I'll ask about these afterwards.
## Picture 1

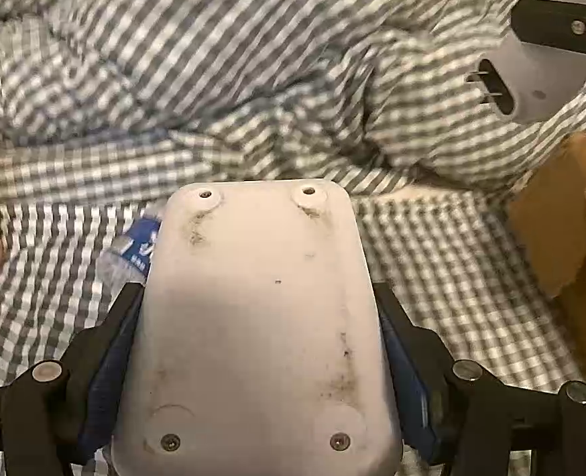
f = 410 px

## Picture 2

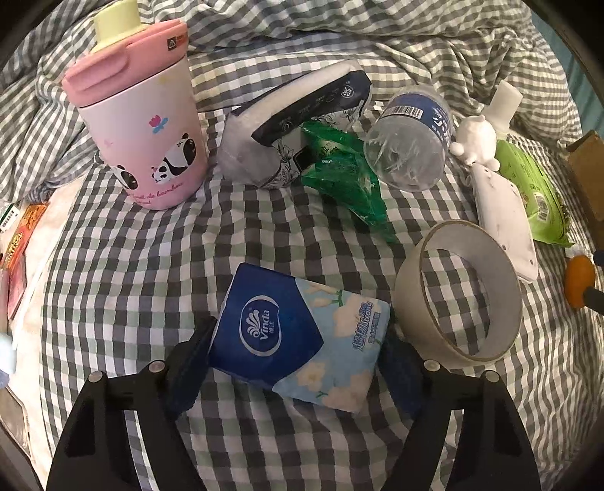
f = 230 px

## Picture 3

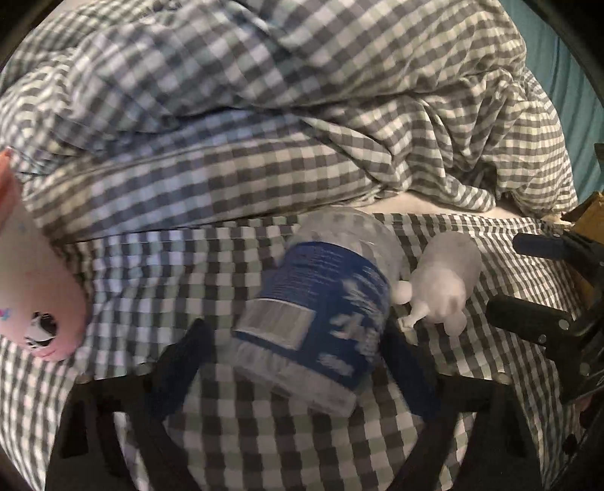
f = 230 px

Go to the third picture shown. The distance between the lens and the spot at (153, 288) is 13.9 centimetres.
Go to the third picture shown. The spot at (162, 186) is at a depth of 13.4 centimetres.
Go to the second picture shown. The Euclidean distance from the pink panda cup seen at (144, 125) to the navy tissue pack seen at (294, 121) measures 9.2 centimetres.
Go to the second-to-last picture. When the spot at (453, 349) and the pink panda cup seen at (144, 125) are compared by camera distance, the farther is the pink panda cup seen at (144, 125).
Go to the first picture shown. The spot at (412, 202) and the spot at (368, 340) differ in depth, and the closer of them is the spot at (368, 340).
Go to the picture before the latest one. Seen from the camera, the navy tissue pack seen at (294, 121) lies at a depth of 12.6 centimetres.
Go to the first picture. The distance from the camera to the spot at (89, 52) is 31.7 centimetres.
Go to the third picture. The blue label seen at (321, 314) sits 7.6 centimetres from the camera.
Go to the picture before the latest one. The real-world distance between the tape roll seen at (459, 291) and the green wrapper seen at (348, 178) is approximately 10.1 centimetres.
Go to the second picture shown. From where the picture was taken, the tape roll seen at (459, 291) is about 12.0 centimetres away.
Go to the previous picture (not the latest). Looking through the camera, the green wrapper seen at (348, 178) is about 12.8 centimetres away.
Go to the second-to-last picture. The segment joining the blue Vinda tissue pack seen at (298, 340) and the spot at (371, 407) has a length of 5.6 centimetres.
